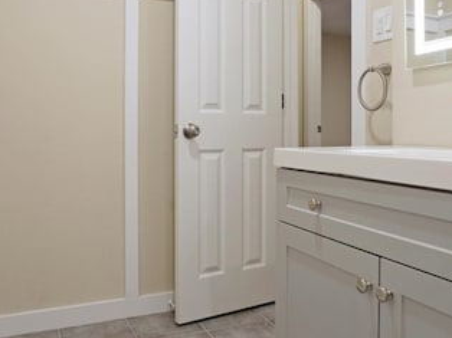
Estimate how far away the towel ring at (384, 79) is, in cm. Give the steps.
Edge pixels: (376, 65), (369, 112)
Actual size: about 17.6 cm
Size in the image = sqrt((376 - 369)^2 + (112 - 65)^2) = 48 px
Focal length: about 440 px
Distance = focal length * actual size / size in the image = 440 * 17.6 / 48 = 161.3 cm
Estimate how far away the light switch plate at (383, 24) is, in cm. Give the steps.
Edge pixels: (382, 7), (382, 41)
Actual size: about 13.1 cm
Size in the image = 41 - 7 = 34 px
Distance = focal length * actual size / size in the image = 440 * 13.1 / 34 = 169.5 cm
